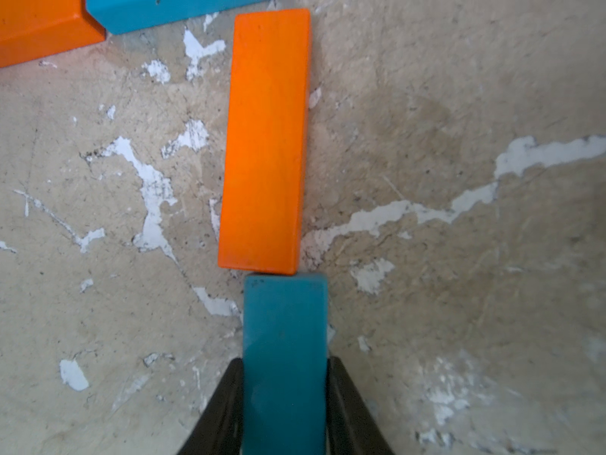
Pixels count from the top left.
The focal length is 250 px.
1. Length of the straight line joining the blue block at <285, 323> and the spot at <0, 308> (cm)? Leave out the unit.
15.0
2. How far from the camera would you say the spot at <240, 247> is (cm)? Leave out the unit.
9.1
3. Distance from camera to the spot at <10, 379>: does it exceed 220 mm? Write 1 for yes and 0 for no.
0
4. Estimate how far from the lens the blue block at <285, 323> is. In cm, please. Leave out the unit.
8.8
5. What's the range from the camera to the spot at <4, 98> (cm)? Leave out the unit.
12.2
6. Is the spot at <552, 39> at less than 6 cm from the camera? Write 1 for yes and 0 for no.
0
